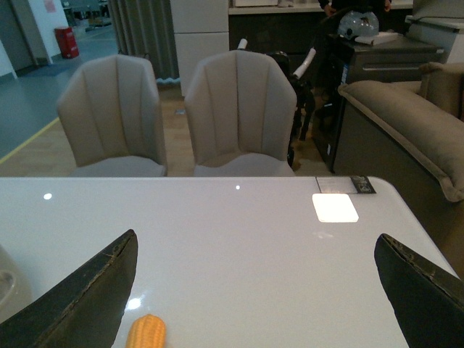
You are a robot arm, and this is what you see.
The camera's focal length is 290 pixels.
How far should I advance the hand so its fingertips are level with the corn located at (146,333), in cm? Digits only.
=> 13.8
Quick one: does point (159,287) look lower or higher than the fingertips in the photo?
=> lower
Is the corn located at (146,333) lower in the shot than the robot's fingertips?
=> yes
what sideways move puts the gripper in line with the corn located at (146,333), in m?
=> left: 0.116
